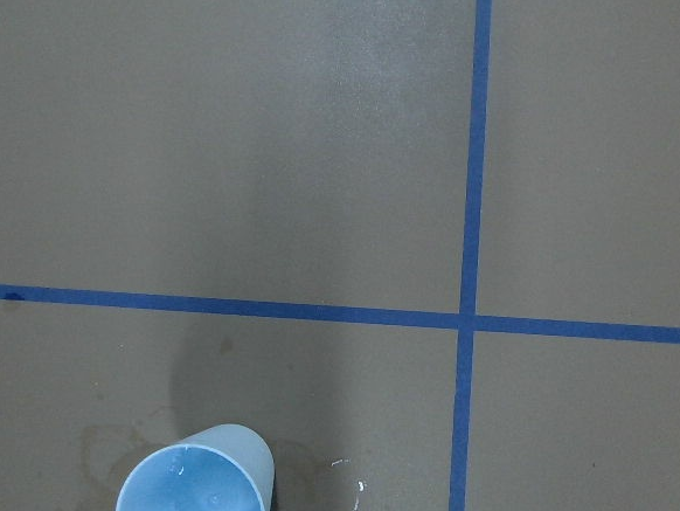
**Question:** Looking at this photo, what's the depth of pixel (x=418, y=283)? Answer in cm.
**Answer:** Pixel (x=418, y=283) sits about 34.8 cm away.

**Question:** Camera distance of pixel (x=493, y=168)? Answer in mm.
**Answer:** 349 mm.

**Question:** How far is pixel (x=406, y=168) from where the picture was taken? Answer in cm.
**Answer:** Roughly 35.2 cm from the viewpoint.

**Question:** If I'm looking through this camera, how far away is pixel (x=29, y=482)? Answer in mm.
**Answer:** 355 mm.

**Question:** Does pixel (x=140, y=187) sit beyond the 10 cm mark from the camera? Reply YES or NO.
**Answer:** YES

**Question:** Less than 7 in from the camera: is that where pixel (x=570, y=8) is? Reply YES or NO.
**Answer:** NO

